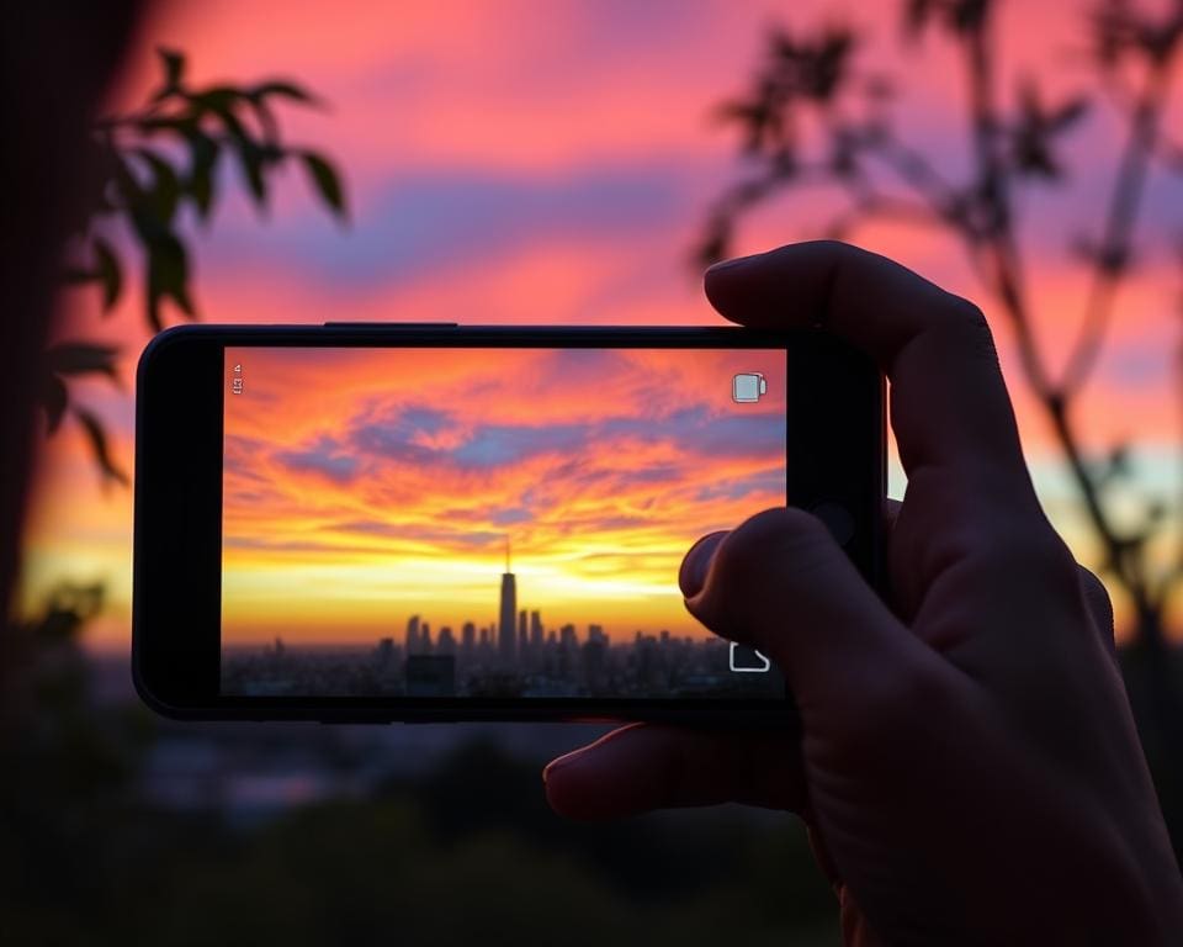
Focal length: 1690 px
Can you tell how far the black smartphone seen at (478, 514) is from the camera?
around 32.7 centimeters
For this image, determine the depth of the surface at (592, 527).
around 32.6 centimeters
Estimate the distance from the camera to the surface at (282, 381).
around 32.9 centimeters
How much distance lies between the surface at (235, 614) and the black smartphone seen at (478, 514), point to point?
around 5.1 centimeters
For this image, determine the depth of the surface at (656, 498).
around 32.5 centimeters
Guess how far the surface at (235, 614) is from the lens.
around 32.7 centimeters
